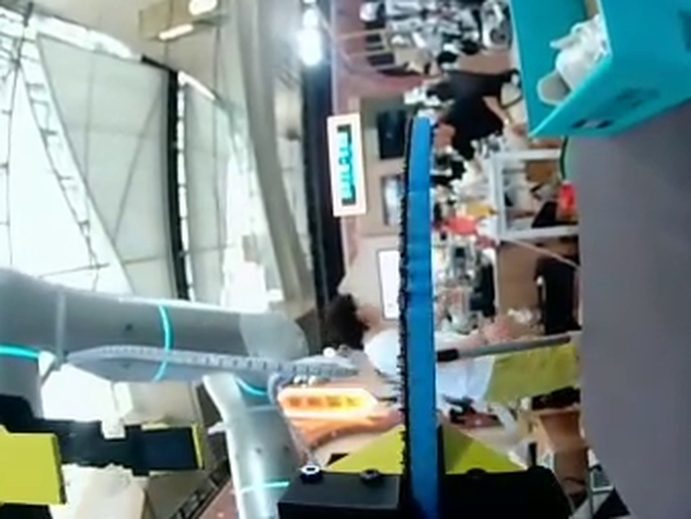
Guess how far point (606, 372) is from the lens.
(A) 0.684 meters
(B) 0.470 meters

(A) 0.684 meters

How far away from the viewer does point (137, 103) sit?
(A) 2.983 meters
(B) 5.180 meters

(B) 5.180 meters

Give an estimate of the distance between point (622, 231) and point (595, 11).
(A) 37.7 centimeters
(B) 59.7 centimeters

(A) 37.7 centimeters

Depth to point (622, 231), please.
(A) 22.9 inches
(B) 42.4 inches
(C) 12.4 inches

(A) 22.9 inches

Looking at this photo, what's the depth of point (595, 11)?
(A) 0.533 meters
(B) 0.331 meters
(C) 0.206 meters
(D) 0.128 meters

(A) 0.533 meters

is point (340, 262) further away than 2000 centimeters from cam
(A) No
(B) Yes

(A) No

